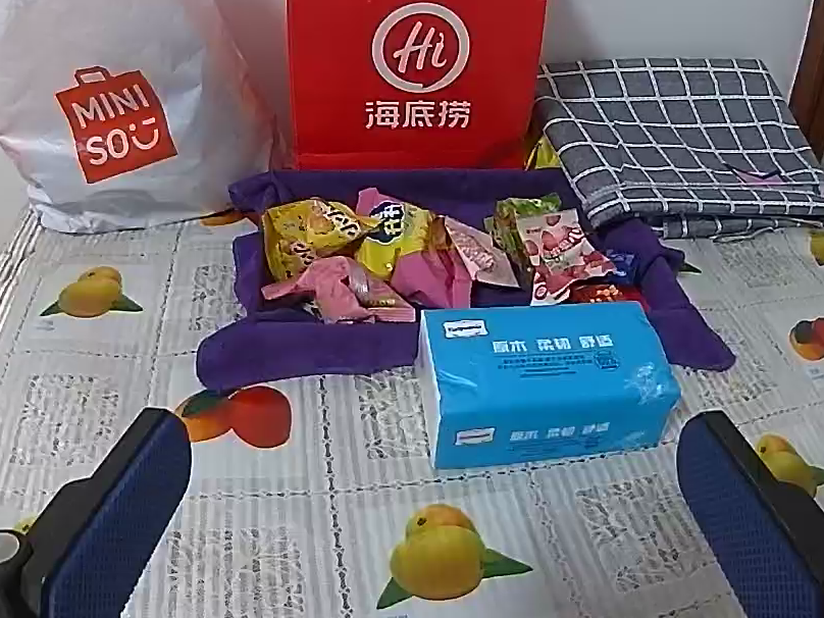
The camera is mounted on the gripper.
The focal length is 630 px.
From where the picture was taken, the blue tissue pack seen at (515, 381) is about 36 centimetres away.
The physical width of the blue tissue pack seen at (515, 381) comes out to 10 centimetres.
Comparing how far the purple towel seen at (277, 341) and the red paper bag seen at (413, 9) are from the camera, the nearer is the purple towel.
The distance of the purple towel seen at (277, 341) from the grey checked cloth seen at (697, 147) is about 49 centimetres.
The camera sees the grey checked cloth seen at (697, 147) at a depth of 64 centimetres.
